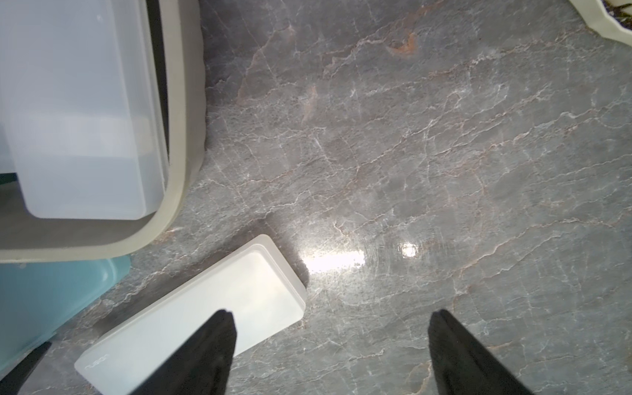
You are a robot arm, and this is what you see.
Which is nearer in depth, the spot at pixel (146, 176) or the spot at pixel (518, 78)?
The spot at pixel (146, 176).

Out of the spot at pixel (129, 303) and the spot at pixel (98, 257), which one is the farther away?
The spot at pixel (129, 303).

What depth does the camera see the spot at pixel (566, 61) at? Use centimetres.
16.7 centimeters.

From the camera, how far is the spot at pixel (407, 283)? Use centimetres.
22.2 centimeters.

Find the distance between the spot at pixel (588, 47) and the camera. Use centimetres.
16.4 centimeters.

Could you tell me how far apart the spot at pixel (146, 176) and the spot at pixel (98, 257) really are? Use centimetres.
4.9 centimeters.

